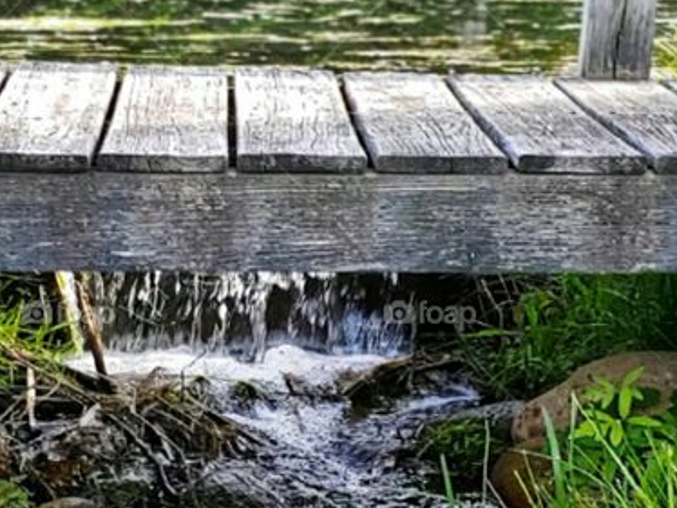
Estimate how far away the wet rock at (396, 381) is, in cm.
472.3
